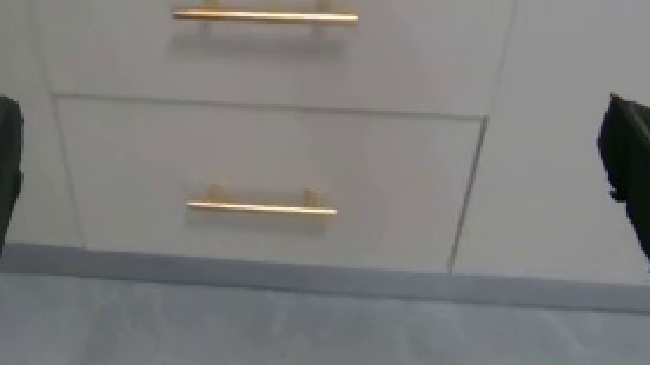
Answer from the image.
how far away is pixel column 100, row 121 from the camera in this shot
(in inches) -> 27.4
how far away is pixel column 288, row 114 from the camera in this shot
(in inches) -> 26.8
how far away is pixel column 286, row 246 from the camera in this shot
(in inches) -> 31.3
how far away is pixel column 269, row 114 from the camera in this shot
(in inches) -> 26.9
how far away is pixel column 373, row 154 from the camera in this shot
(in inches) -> 27.9
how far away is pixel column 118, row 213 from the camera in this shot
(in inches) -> 30.6
